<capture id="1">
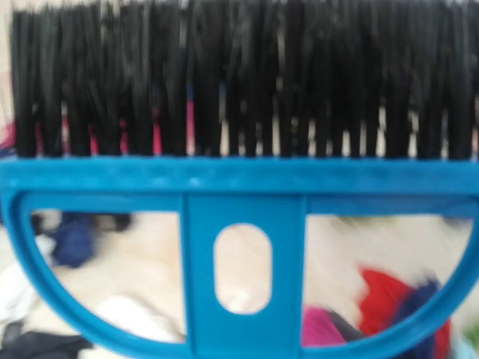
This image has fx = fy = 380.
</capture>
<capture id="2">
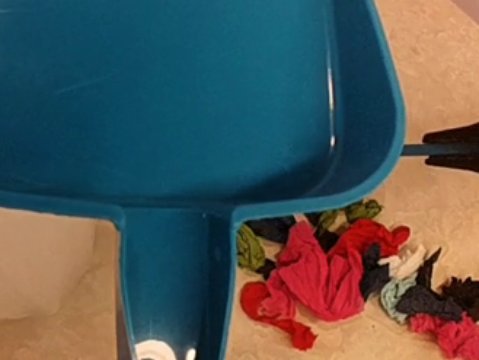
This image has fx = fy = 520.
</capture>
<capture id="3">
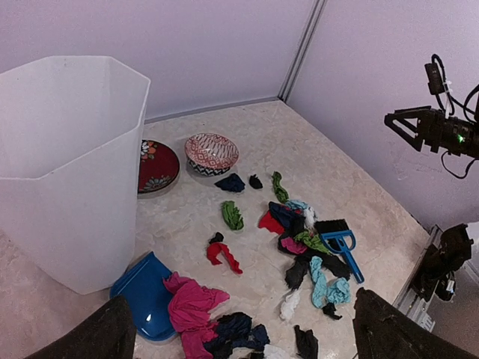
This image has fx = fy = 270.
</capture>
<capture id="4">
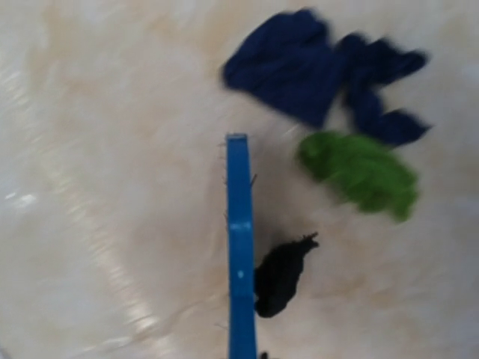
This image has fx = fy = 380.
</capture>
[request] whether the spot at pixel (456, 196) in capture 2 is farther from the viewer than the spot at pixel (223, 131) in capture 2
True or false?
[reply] True
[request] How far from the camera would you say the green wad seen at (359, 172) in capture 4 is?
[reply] Approximately 19.7 cm
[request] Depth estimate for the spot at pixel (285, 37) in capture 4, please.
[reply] Approximately 19.2 cm
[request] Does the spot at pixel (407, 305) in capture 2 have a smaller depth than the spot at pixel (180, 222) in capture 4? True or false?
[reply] False
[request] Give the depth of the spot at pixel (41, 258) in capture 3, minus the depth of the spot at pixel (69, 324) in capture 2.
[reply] -20.1 cm
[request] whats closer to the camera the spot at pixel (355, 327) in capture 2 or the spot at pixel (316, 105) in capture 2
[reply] The spot at pixel (316, 105) in capture 2
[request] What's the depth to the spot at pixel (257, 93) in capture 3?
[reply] Approximately 90.9 cm
